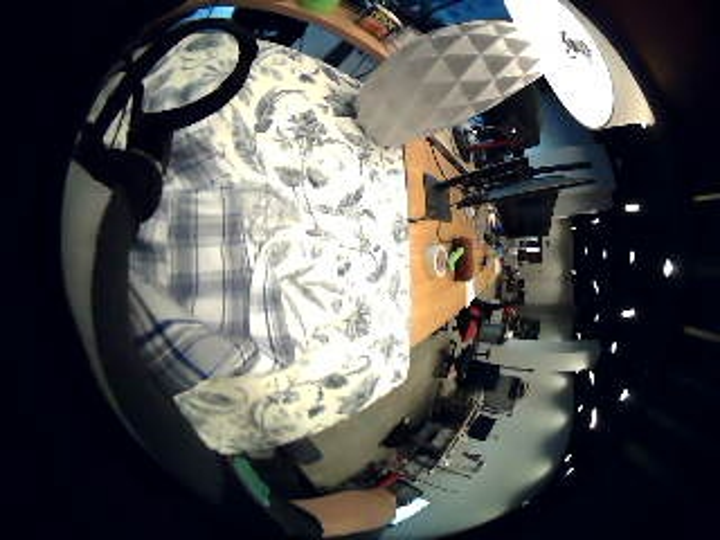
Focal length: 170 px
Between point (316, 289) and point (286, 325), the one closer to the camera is point (286, 325).
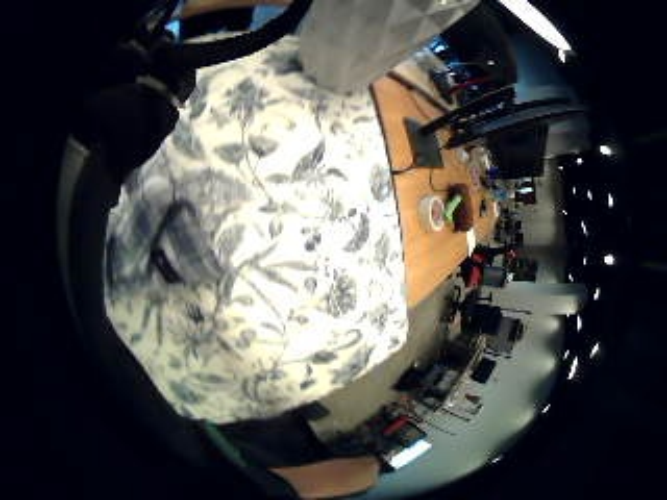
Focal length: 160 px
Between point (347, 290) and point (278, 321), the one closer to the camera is point (278, 321).
